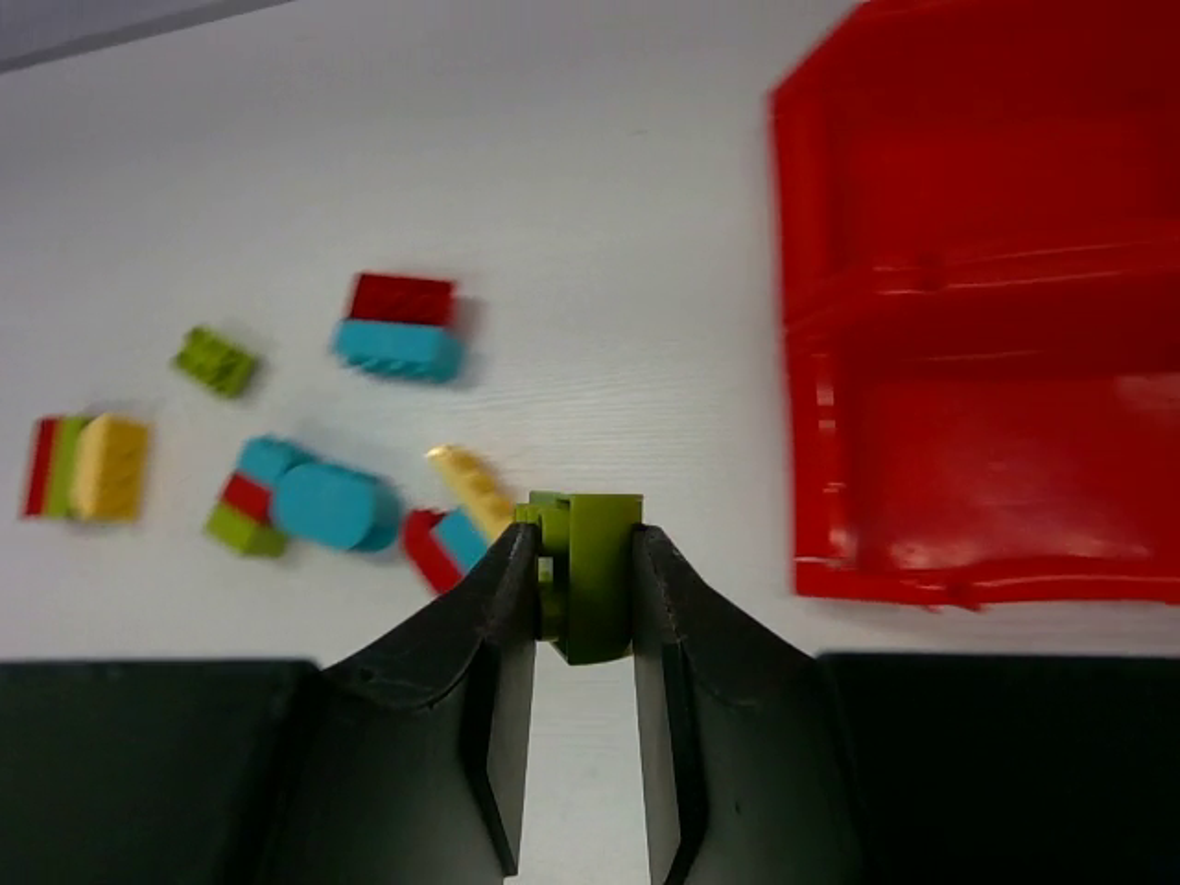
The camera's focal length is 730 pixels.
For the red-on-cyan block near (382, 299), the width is 2.5 centimeters.
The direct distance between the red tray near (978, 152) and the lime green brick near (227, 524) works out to 42.7 centimeters.
